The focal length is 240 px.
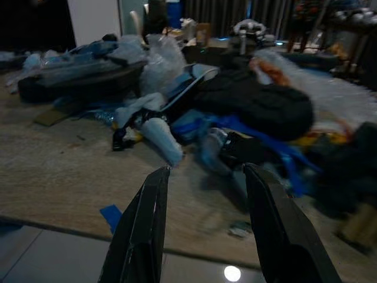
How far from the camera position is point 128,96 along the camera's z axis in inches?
17.07

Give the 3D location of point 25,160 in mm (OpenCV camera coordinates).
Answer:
(-218, 29, 323)

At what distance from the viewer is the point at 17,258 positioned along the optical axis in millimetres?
956

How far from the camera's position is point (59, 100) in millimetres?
466

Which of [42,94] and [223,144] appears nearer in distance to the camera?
[223,144]

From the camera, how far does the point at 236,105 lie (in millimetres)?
349

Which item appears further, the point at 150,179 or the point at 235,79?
the point at 235,79

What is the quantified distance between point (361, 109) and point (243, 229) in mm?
264

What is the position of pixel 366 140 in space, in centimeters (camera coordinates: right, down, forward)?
(19.5, 0.2, 26.3)

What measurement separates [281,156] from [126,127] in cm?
22.0

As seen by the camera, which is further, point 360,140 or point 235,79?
point 235,79

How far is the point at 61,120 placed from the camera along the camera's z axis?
42.5 centimetres

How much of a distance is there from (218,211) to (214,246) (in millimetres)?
41

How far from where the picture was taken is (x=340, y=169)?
0.852 ft

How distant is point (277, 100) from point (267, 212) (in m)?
0.28

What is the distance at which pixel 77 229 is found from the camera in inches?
9.06

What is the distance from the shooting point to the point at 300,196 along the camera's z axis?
261mm
